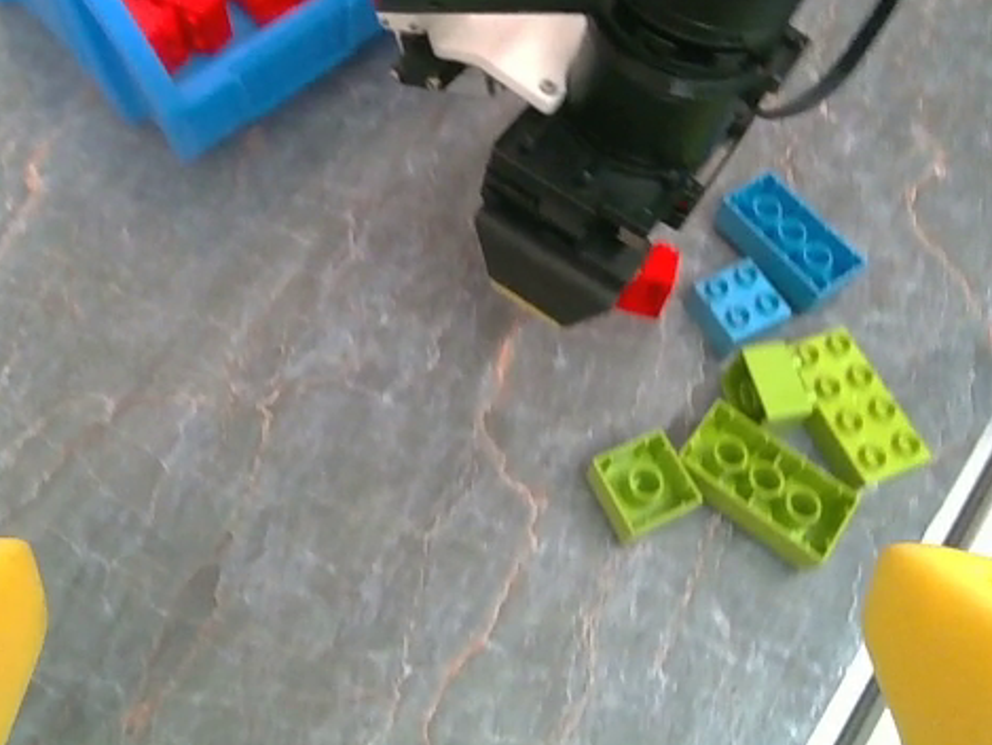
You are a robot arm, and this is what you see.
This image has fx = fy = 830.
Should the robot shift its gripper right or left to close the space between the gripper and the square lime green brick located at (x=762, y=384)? right
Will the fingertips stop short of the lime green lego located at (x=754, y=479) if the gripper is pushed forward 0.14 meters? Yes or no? yes
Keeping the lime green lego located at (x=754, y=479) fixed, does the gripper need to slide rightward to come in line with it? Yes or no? yes
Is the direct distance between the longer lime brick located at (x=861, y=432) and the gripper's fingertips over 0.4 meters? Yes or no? no
